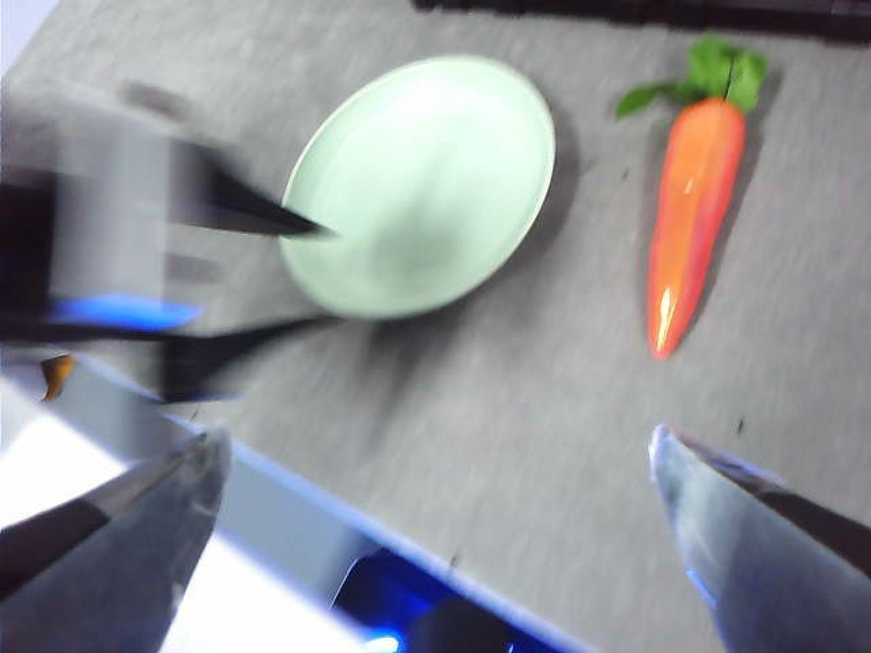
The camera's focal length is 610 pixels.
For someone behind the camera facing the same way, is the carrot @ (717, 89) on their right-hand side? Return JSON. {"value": "yes"}
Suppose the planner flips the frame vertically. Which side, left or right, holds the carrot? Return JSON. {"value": "right"}
